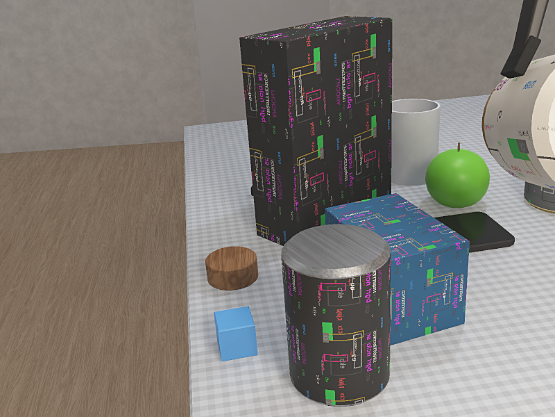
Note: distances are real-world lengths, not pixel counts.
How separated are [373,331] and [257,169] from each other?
0.28 m

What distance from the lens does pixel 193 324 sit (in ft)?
1.78

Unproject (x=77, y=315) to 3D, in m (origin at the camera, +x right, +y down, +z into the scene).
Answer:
(-0.680, 0.362, 2.114)

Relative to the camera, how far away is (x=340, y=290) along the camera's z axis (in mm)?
393

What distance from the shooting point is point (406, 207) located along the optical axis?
54.9 centimetres

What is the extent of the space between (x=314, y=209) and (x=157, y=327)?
58.17 inches

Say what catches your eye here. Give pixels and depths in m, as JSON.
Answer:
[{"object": "mug", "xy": [413, 140], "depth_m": 0.775}, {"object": "cube", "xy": [236, 333], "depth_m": 0.483}, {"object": "box", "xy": [317, 119], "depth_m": 0.620}]

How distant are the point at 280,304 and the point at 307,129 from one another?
0.570ft

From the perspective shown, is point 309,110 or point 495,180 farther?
point 495,180

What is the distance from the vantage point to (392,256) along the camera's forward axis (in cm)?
47.0

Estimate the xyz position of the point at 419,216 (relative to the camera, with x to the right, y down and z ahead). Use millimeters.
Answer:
(121, 7, 530)

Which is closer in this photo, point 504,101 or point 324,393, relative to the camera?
point 504,101

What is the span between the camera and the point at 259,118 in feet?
2.06

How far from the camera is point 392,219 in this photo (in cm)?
52.9

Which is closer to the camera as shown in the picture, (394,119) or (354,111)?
(354,111)

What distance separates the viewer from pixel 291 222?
2.109 ft

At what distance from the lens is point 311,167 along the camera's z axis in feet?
2.07

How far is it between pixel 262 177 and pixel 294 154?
0.192ft
